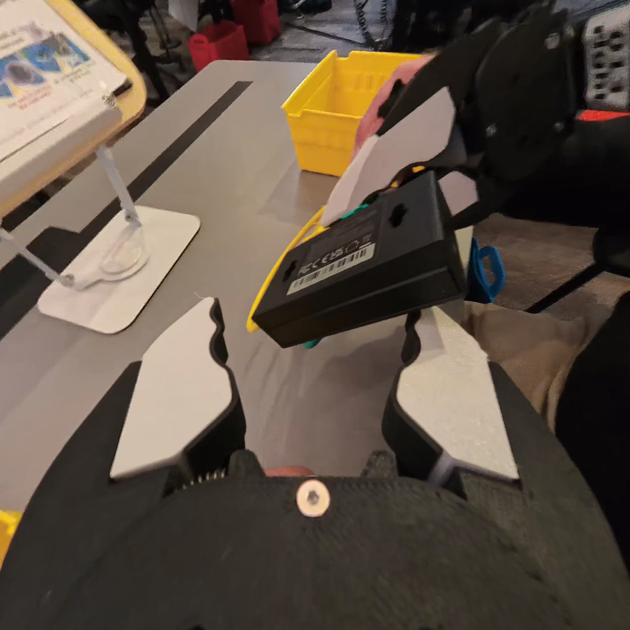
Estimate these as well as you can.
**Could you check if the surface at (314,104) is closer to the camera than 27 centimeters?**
No.

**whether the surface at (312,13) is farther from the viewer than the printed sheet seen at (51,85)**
Yes.

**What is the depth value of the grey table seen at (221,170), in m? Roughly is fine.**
0.51 meters.

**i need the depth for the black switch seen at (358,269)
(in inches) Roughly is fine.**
4 inches.

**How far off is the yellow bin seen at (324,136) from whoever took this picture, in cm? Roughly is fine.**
41 centimeters.

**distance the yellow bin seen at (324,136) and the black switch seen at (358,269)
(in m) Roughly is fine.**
0.41 meters.

